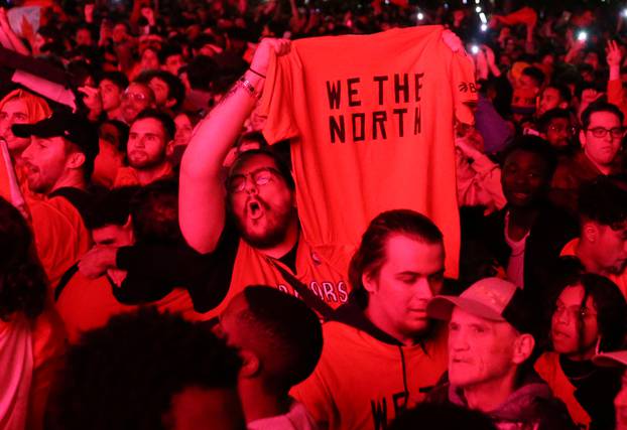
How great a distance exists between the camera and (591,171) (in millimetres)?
6438

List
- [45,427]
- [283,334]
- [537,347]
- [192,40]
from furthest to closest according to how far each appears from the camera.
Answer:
1. [192,40]
2. [537,347]
3. [283,334]
4. [45,427]

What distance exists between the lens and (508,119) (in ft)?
31.6

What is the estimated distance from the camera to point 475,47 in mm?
12844

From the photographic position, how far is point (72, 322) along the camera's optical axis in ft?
14.2

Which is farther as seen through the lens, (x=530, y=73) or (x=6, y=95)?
(x=530, y=73)

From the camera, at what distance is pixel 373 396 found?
12.6 ft

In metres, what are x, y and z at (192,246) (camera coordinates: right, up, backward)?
(-0.48, -0.12, -4.18)

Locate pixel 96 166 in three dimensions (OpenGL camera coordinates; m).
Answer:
(-1.38, 0.31, -6.74)

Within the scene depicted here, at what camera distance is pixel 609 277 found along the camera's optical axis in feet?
15.6

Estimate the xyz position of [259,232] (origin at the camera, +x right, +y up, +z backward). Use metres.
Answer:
(-0.22, -0.07, -4.31)

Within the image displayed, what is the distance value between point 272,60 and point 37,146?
5.17 ft

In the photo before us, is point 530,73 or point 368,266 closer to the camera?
point 368,266

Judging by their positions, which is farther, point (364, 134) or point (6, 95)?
point (6, 95)

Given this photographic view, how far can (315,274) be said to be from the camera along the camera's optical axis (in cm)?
433

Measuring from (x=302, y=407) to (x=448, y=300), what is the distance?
0.75 metres

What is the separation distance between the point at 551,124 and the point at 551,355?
3893mm

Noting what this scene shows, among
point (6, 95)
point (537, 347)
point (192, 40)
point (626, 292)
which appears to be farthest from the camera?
point (192, 40)

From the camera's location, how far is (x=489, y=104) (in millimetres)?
7648

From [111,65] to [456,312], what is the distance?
8.72 meters

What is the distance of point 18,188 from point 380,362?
173 cm

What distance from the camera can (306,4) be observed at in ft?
66.1

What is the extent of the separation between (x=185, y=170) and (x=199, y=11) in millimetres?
13931
